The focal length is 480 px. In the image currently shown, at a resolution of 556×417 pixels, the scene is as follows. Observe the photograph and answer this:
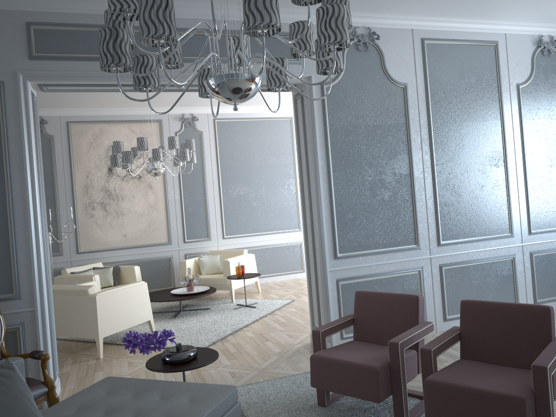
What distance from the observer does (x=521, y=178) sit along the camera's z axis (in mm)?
4555

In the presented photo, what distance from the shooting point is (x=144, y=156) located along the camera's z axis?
22.9 ft

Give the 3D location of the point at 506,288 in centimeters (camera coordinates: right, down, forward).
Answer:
(212, 82, 446)

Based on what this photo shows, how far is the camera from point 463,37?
14.4 ft

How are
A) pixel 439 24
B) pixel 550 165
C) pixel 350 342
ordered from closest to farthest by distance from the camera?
pixel 350 342, pixel 439 24, pixel 550 165

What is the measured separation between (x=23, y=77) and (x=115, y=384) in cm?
211

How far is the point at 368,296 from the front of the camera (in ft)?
10.1

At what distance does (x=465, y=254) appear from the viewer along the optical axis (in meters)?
4.32

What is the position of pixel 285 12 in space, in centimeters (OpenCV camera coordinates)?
(6, -148, 380)

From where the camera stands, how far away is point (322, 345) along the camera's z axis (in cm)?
286

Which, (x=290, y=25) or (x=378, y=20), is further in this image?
(x=378, y=20)

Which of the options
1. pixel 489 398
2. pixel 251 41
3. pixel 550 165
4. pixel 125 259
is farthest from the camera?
pixel 125 259

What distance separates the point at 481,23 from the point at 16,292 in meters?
4.40

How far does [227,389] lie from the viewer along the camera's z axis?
2.31 metres

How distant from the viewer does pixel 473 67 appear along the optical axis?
174 inches

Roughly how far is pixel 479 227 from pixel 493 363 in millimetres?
2111

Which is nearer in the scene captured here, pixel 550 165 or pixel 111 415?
pixel 111 415

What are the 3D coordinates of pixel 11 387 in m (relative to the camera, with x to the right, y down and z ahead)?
(-1.02, 0.72, 1.84)

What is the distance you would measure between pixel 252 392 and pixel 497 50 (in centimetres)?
370

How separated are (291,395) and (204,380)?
75 centimetres

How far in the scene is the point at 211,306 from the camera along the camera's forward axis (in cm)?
599

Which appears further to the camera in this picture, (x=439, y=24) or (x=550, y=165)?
(x=550, y=165)

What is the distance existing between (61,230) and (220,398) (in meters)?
5.19
